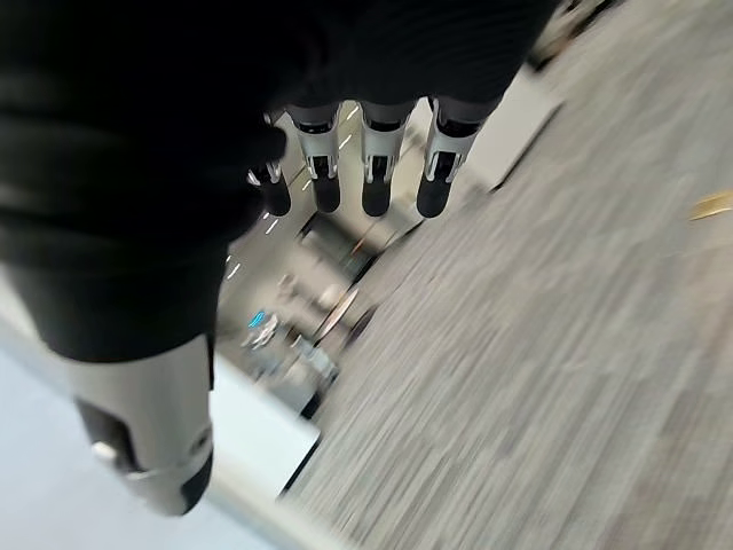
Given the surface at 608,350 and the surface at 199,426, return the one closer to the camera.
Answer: That would be the surface at 199,426.
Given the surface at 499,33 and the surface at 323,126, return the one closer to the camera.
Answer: That would be the surface at 499,33.
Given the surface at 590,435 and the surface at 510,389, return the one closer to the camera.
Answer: That would be the surface at 590,435.
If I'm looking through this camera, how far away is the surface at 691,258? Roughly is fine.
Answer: About 1004 mm.
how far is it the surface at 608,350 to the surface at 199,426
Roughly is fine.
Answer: roughly 1269 mm
